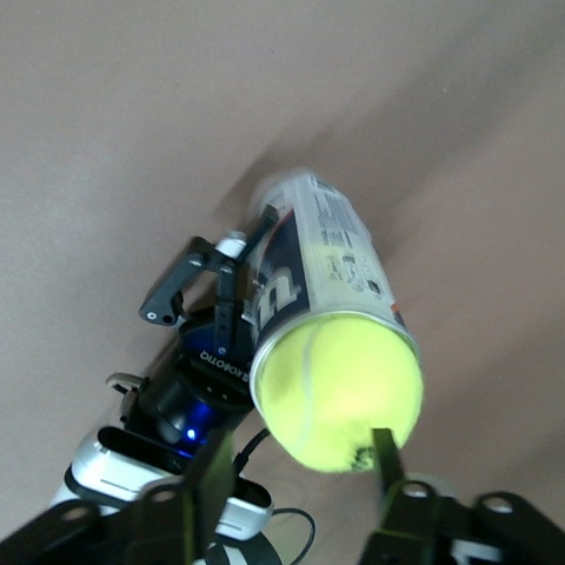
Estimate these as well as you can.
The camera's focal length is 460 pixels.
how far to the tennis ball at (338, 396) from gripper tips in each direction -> Measured from the fingertips in the gripper frame, the tennis ball at (338, 396) lies 1.4 cm right, 1.5 cm up and 1.3 cm forward.
